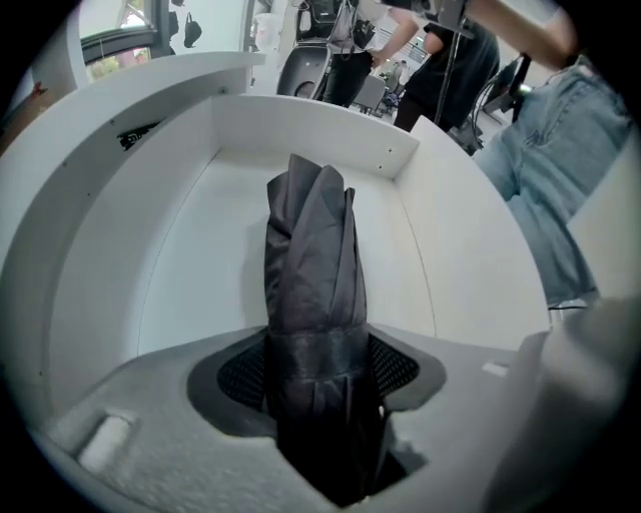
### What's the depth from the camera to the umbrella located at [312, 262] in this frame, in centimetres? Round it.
Approximately 9 centimetres.

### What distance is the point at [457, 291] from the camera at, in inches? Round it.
Approximately 4 inches.

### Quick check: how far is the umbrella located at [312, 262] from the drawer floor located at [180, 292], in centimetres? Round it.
Approximately 11 centimetres.

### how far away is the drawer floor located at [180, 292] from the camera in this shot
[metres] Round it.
Approximately 0.09 metres.

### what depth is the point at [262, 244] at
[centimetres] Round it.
Approximately 13 centimetres.

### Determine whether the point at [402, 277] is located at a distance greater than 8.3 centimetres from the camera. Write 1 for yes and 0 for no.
1

